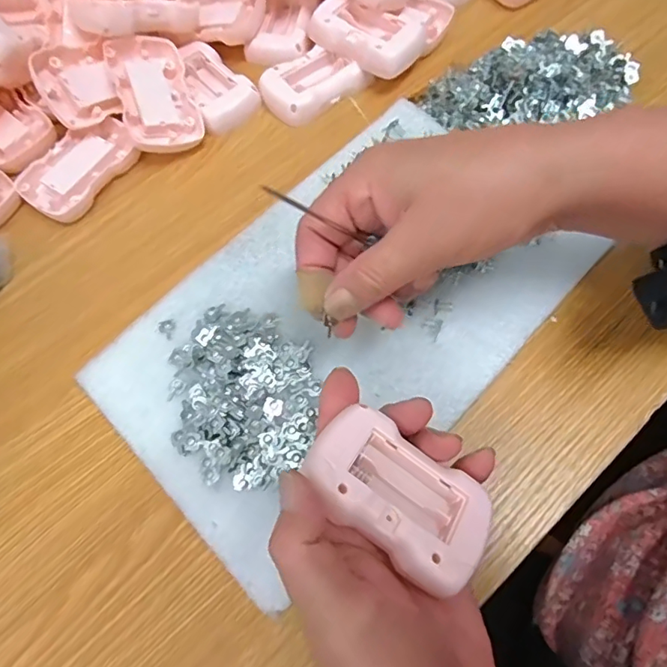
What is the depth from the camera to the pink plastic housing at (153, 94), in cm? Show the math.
Opposite edges: (137, 35), (173, 152)
Physical size across the line of sight ≈ 8.9 cm
Size in the image = √((173 - 137)² + (152 - 35)²) = 122 px
Focal length ≈ 510 px
Distance from the camera = focal length · physical size / size in the image = 510 · 8.9 / 122 = 37.2 cm
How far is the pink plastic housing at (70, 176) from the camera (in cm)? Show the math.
Opposite edges: (36, 210), (123, 123)
Physical size across the line of sight ≈ 9.0 cm
Size in the image = √((123 - 36)² + (210 - 123)²) = 123 px
Distance from the camera = focal length · physical size / size in the image = 510 · 9.0 / 123 = 37.3 cm
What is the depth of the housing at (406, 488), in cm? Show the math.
Opposite edges: (315, 439), (481, 558)
Physical size across the line of sight ≈ 9.3 cm
Size in the image = √((481 - 315)² + (558 - 439)²) = 204 px
Distance from the camera = focal length · physical size / size in the image = 510 · 9.3 / 204 = 23.2 cm
